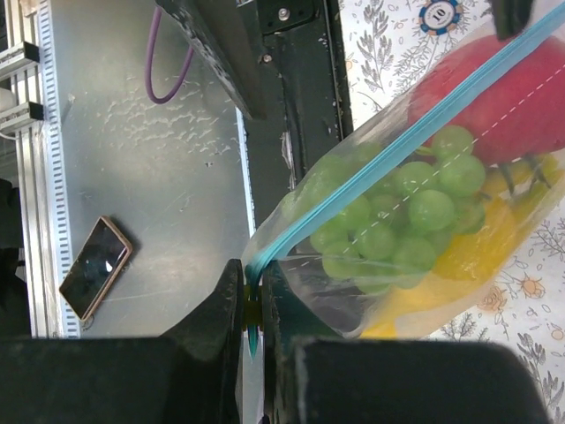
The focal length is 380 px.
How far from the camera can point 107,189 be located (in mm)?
585

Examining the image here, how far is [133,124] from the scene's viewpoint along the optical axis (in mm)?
564

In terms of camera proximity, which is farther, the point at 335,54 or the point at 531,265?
the point at 335,54

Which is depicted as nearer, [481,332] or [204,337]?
[204,337]

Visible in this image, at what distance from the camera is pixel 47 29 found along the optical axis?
2.092 ft

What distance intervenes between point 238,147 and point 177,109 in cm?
11.6

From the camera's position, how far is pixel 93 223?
0.597m

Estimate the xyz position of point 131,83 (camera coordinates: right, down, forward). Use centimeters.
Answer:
(-23.1, -19.5, 56.6)

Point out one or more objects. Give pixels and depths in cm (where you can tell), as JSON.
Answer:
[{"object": "red tomato", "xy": [515, 97]}, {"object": "phone", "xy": [95, 268], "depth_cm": 58.1}]

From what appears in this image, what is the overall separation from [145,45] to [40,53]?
9.55 inches

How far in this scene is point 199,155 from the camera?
0.520 metres

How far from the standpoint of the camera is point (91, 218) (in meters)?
0.598

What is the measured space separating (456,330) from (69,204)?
59.6cm

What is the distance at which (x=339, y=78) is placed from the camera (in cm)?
45.2

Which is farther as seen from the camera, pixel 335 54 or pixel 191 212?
pixel 191 212

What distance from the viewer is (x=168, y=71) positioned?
540 millimetres

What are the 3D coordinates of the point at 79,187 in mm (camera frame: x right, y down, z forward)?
(-338, -40, 609)

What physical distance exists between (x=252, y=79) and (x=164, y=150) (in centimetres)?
44.0
